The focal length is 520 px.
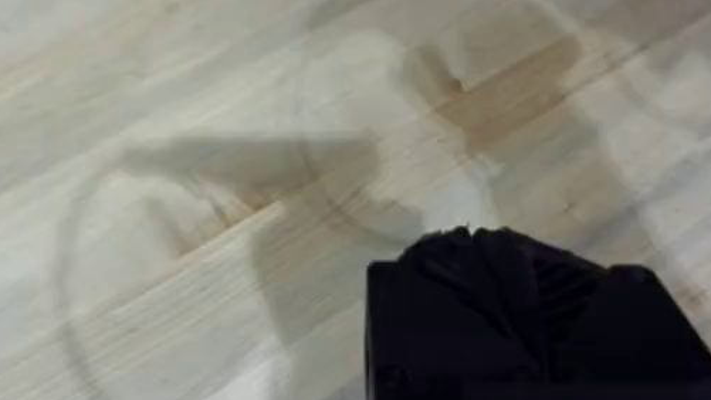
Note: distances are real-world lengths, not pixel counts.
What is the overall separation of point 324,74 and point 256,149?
0.073 meters

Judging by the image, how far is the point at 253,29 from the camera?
1.177 ft

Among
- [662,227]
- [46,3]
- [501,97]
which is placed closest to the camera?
[46,3]

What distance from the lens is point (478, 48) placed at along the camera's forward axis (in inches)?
15.50

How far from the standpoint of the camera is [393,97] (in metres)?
0.380

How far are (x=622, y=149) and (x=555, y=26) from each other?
0.370 ft

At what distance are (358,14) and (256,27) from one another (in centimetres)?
7.4

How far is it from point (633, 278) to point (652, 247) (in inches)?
12.00

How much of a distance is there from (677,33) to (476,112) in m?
0.194

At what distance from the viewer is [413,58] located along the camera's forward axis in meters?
0.383

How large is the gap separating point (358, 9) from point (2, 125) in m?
0.248

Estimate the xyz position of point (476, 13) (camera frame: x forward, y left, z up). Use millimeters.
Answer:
(393, -92, 142)

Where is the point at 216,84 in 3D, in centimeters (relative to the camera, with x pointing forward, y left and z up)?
(35.4, 9.5, 7.9)

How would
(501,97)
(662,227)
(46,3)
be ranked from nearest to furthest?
(46,3) < (501,97) < (662,227)

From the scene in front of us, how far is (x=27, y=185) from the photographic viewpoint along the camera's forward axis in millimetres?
330

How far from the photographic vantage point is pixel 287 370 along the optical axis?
1.192 feet

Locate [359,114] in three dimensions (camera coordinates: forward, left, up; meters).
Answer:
(0.374, -0.003, 0.062)

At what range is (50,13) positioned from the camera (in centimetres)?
33.2

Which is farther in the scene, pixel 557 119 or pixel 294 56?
pixel 557 119

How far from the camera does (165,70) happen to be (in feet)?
1.138

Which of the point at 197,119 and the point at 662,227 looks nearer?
the point at 197,119

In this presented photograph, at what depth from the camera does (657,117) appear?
426 millimetres

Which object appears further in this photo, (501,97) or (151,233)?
(501,97)
